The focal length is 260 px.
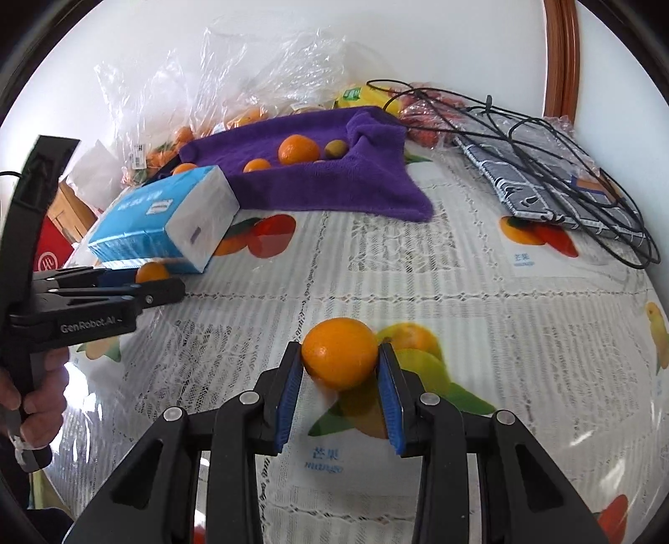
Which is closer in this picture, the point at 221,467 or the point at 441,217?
the point at 221,467

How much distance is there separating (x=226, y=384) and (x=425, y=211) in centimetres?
18.3

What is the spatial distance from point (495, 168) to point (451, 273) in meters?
0.137

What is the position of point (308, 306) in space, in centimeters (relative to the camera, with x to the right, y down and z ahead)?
(-1.8, 1.3, 15.5)

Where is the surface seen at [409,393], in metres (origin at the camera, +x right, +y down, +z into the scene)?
(0.024, 0.037, 0.080)

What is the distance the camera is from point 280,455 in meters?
0.099

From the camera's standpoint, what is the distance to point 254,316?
15.6 cm

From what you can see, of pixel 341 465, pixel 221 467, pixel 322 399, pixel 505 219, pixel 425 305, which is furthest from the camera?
pixel 505 219

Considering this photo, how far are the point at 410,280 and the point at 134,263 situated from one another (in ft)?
0.785

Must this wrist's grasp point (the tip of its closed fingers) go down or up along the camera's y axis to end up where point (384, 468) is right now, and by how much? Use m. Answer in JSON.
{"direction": "down", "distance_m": 0.043}

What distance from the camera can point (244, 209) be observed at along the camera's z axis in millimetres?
236

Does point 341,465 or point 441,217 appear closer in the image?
point 341,465

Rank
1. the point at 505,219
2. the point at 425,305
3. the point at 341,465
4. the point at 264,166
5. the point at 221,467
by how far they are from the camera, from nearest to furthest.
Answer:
the point at 221,467
the point at 341,465
the point at 425,305
the point at 505,219
the point at 264,166

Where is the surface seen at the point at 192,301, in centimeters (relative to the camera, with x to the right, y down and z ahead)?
(-11.0, 1.3, 17.2)

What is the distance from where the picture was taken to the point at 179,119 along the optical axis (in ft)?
1.307

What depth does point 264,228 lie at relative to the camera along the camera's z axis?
0.211 metres

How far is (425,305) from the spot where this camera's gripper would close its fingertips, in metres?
0.056

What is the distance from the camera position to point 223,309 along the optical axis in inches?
6.41

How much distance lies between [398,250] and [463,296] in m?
0.055

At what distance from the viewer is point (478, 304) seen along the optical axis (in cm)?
13.6

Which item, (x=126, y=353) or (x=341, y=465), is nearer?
(x=341, y=465)

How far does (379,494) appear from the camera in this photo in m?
0.082

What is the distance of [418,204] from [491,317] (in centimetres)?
10.4

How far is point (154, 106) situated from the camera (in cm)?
31.9

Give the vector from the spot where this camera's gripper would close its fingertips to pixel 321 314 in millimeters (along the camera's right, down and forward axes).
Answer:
(-11, -18, 21)

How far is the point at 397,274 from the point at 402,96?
312 millimetres

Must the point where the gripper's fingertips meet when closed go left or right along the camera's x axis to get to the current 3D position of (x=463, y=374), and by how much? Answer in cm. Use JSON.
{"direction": "right", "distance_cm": 6.2}
